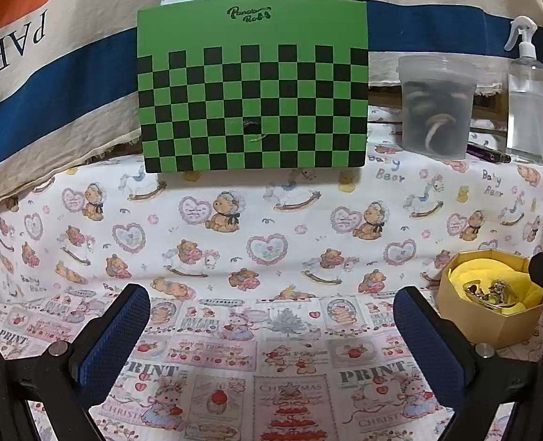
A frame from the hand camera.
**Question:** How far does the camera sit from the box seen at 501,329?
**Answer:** Approx. 172 mm

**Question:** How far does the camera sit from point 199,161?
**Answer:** Approx. 208 mm

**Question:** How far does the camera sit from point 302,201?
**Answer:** Approx. 243 mm

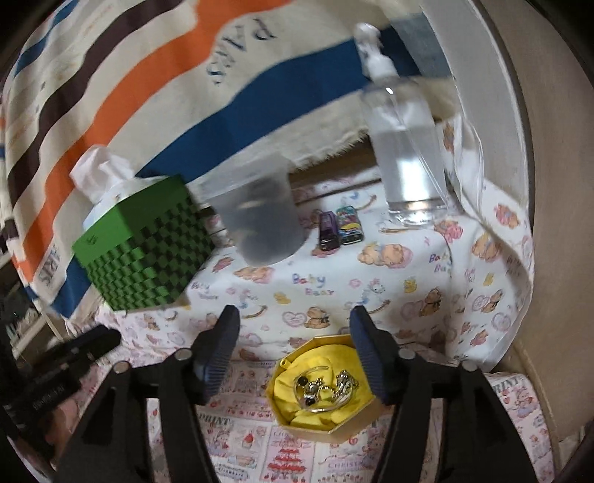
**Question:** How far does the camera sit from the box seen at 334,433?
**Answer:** Approx. 144 mm

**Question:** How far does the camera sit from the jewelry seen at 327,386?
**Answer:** Approx. 211 mm

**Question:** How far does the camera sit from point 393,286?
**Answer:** Approx. 198 mm

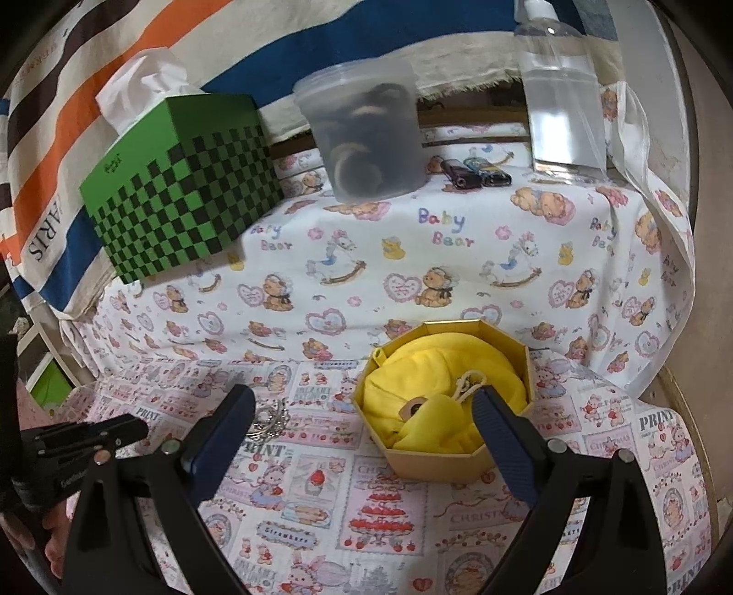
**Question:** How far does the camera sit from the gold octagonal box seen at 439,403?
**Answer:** Approx. 155 mm

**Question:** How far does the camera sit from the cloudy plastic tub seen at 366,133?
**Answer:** Approx. 163 mm

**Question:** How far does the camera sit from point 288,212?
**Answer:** Approx. 222 mm

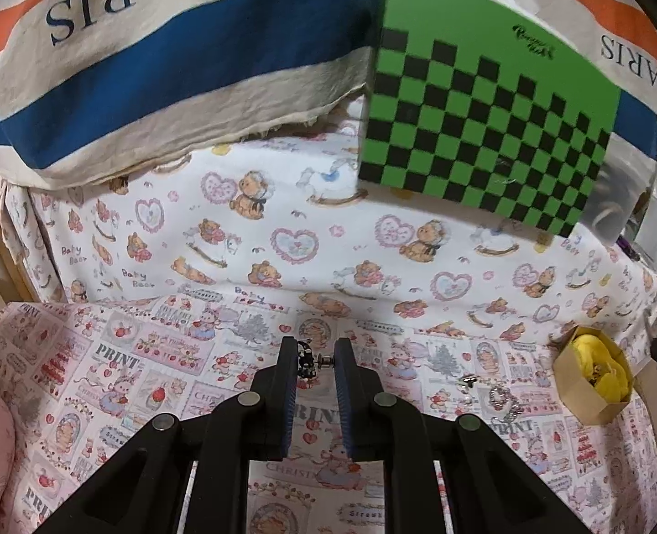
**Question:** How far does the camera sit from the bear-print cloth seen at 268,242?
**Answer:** Approx. 212 mm

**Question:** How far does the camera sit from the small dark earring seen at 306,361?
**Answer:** Approx. 120 mm

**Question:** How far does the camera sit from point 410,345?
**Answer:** Approx. 240 mm

